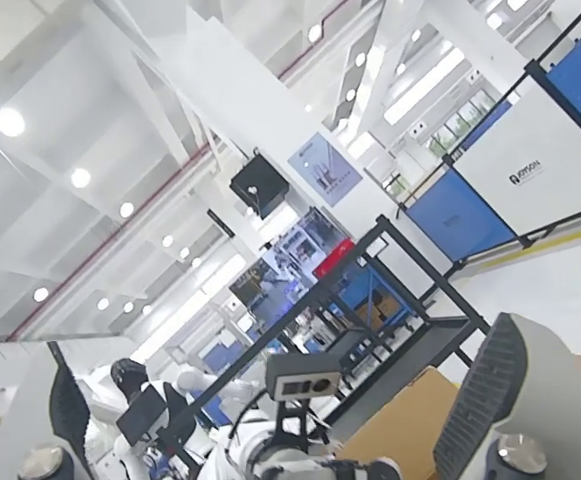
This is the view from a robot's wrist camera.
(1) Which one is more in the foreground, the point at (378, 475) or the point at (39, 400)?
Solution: the point at (39, 400)
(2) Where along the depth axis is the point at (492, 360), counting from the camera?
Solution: 0.089m
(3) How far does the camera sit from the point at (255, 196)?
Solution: 4.398m
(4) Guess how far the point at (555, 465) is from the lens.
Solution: 0.070m
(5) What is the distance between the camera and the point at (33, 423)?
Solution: 0.084m
